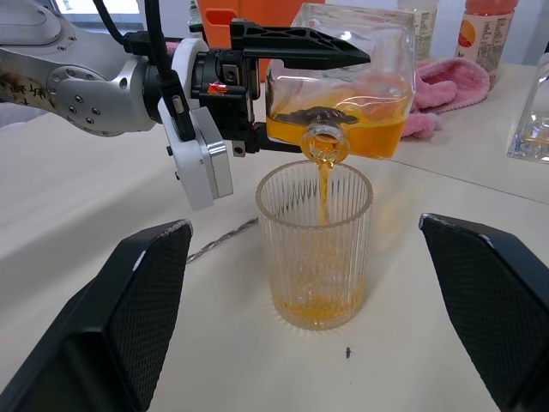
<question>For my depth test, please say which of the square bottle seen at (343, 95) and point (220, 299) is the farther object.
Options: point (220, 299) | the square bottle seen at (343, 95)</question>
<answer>point (220, 299)</answer>
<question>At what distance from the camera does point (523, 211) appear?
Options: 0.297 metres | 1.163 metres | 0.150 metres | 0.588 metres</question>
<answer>0.297 metres</answer>
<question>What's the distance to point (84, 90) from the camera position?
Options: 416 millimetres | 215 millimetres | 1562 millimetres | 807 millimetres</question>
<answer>215 millimetres</answer>
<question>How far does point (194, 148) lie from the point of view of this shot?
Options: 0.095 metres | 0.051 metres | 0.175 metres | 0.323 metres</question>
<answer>0.175 metres</answer>
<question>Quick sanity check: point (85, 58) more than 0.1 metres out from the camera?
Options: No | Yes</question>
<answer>Yes</answer>
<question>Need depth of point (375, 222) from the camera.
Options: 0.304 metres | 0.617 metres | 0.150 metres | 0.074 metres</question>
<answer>0.304 metres</answer>
